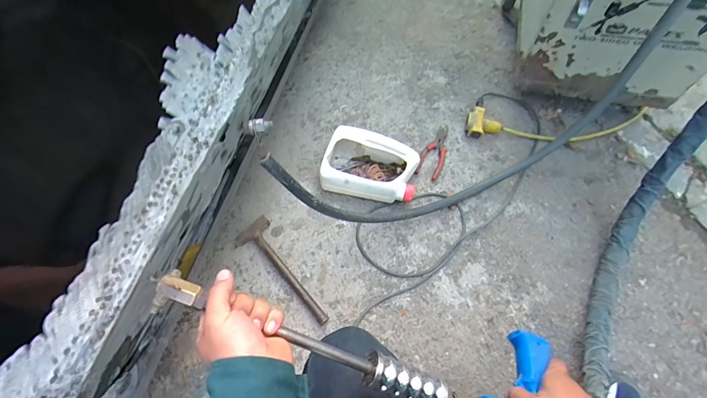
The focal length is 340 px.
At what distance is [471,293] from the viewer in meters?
0.754

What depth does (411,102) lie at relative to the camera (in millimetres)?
1009

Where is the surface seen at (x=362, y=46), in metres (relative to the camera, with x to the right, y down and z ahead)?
(0.028, -0.506, 1.128)

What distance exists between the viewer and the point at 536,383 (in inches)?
18.90

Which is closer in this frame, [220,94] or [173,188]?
[173,188]

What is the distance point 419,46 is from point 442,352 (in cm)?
91.2

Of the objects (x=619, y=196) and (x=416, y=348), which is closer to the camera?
(x=416, y=348)

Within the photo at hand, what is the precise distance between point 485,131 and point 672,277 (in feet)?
1.761

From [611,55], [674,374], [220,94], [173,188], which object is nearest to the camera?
[173,188]

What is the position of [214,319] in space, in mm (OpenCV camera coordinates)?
(-134, 116, 329)

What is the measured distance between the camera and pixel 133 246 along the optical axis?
1.110 ft

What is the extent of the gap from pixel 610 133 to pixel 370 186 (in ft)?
2.256

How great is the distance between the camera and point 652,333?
713 millimetres

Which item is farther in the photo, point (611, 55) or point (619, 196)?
point (619, 196)

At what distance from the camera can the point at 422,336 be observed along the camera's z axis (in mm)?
717

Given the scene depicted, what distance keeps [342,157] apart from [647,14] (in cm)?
70.5

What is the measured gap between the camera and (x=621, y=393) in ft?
2.009

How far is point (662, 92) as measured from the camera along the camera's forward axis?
823 millimetres

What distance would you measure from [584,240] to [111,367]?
922 mm

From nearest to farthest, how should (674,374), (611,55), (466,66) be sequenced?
1. (674,374)
2. (611,55)
3. (466,66)

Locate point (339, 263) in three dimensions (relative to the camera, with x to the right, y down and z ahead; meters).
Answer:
(-0.033, 0.150, 0.793)

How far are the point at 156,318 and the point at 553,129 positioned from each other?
3.335ft

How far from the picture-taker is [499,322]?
2.382ft
